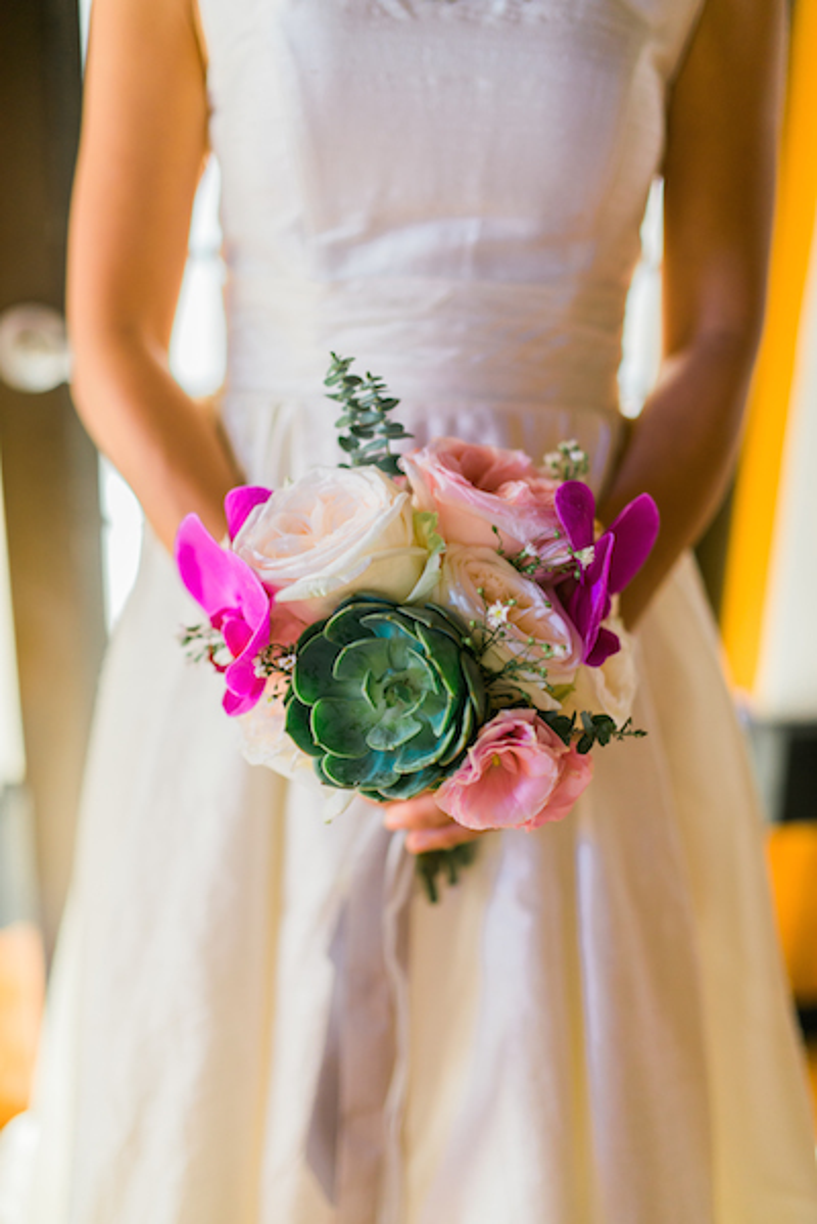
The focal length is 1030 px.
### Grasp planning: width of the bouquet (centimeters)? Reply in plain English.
The physical width of the bouquet comes out to 25.6 centimeters.

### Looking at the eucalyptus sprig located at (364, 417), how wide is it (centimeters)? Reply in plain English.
The eucalyptus sprig located at (364, 417) is approximately 4.0 centimeters in width.

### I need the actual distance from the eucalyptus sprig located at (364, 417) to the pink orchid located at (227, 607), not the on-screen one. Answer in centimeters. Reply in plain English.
The real-world distance between the eucalyptus sprig located at (364, 417) and the pink orchid located at (227, 607) is approximately 14.0 centimeters.

